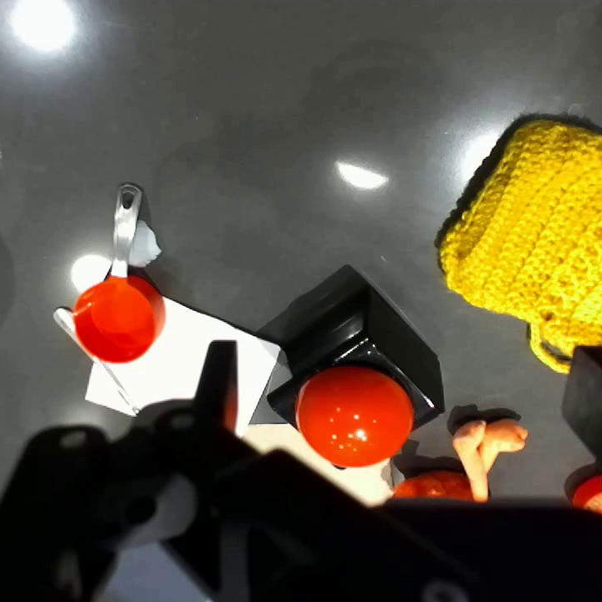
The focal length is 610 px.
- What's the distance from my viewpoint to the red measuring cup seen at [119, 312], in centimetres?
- 52.4 centimetres
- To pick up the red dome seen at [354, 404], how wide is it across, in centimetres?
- 8.6 centimetres
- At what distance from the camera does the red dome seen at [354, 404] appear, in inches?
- 17.1 inches
